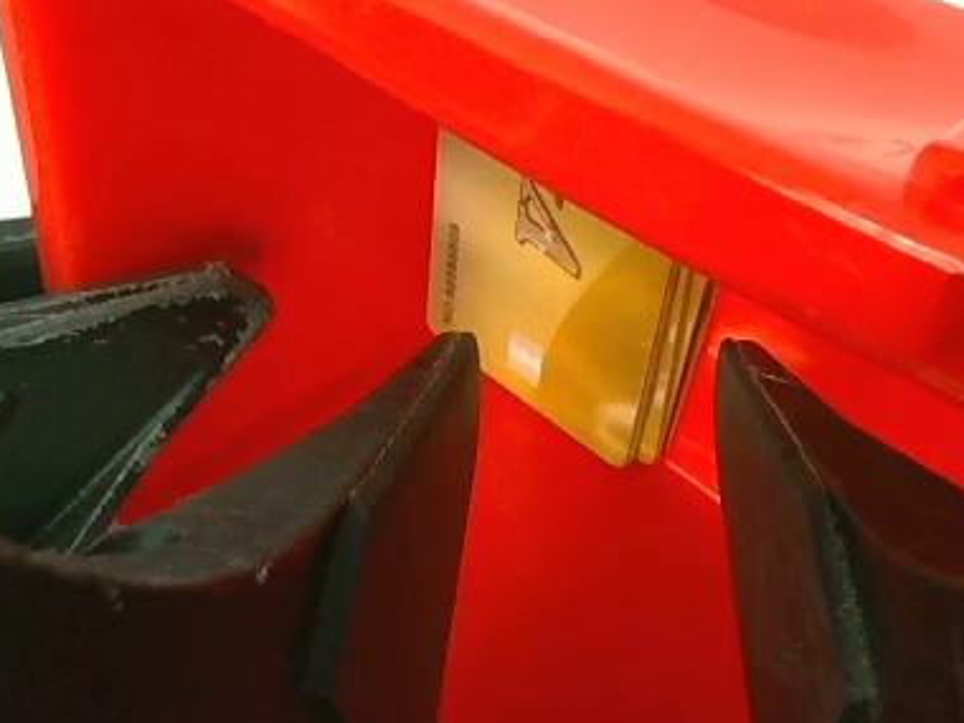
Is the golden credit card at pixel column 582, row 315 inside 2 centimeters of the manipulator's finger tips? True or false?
False
